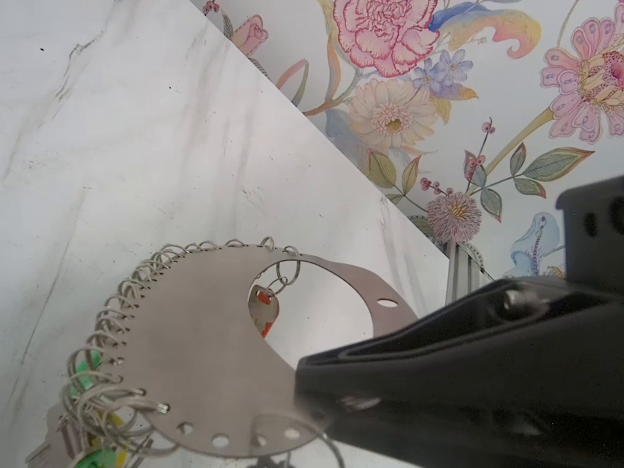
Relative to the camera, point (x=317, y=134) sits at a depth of 0.629 m.
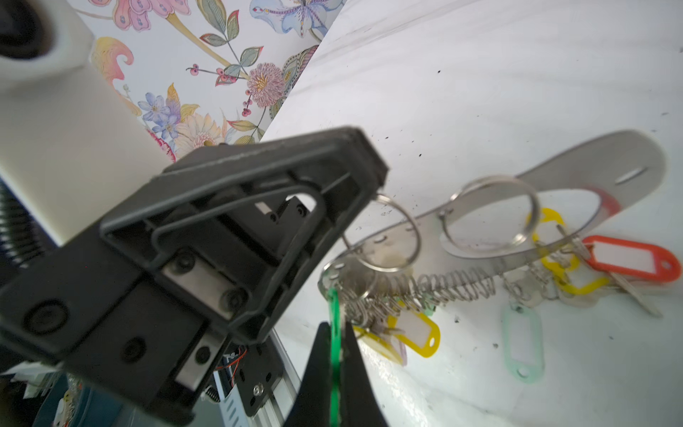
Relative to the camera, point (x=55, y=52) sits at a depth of 0.074 m.
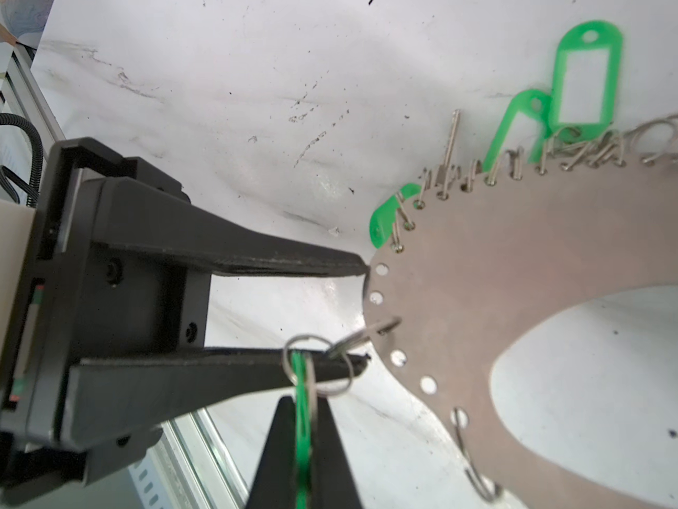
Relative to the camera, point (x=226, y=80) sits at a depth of 0.244 m.
